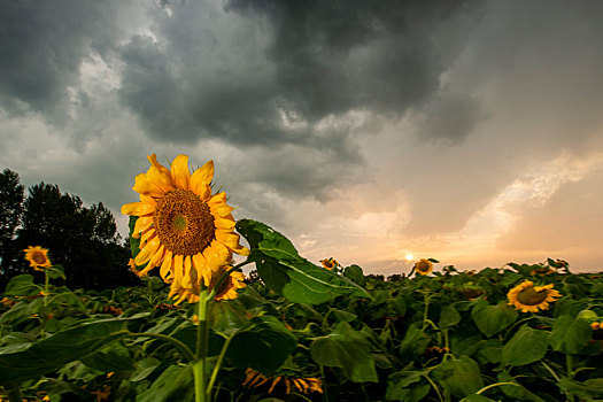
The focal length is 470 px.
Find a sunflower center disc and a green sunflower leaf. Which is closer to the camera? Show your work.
Sunflower center disc: pixel (184, 223), depth ≈ 73.1 cm
Green sunflower leaf: pixel (292, 268), depth ≈ 59.0 cm
Compare the depths: 59.0 < 73.1
Closer to the camera: green sunflower leaf
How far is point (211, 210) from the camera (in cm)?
71.3
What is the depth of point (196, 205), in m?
0.72
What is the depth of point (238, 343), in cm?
63.0
